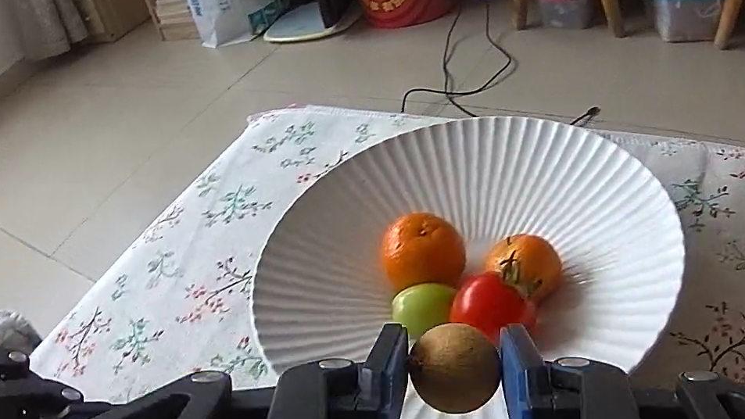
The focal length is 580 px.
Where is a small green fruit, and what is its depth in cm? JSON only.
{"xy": [419, 307], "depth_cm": 25.9}
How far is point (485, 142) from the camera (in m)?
0.341
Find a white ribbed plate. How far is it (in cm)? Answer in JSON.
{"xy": [332, 219], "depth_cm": 31.7}
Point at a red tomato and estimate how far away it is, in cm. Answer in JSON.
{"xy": [491, 303], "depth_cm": 24.3}
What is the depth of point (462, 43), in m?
1.218
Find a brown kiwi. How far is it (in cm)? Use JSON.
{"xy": [455, 367], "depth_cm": 12.8}
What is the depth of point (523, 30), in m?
1.223
